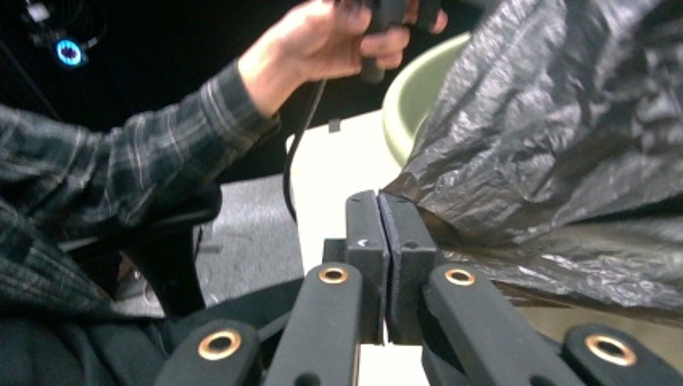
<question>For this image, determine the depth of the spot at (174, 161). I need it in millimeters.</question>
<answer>386 mm</answer>
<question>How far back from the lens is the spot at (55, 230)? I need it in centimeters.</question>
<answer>37.7 cm</answer>
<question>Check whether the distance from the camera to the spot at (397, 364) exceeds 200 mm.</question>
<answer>yes</answer>
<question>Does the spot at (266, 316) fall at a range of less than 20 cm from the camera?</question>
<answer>no</answer>
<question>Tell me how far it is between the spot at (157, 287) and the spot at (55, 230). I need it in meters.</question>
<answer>0.181 m</answer>
